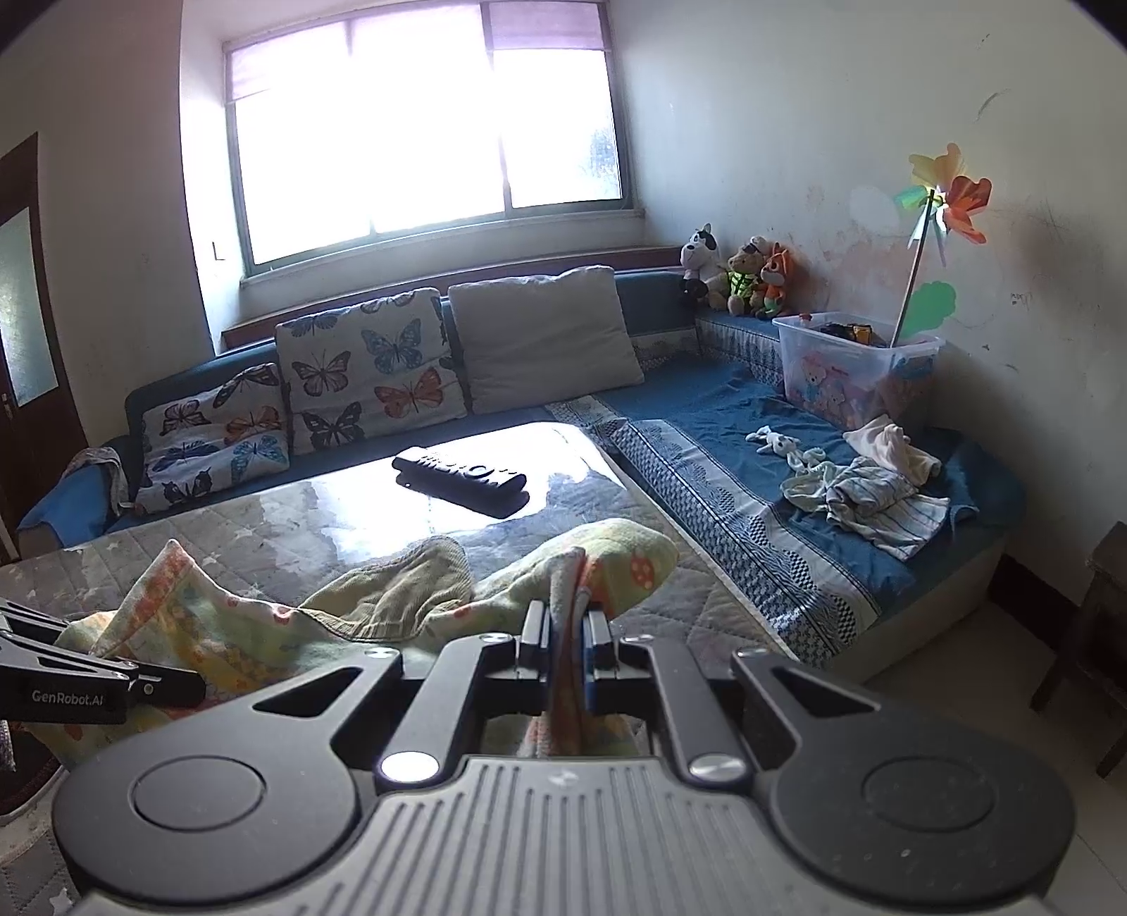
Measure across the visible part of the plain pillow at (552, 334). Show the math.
Real size ~ 58.7 cm
Edges: (463, 352), (623, 320)
Size in pixels = sqrt((623 - 463)**2 + (352 - 320)**2) = 163 px
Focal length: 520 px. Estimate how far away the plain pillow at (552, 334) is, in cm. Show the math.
Distance = focal length * real size / size in pixels = 520 * 58.7 / 163 = 187.3 cm
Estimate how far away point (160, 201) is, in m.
1.342
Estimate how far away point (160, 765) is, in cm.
4.3
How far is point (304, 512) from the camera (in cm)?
48.9
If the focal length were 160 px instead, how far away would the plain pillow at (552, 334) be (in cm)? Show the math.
Distance = focal length * real size / size in pixels = 160 * 58.7 / 163 = 57.6 cm
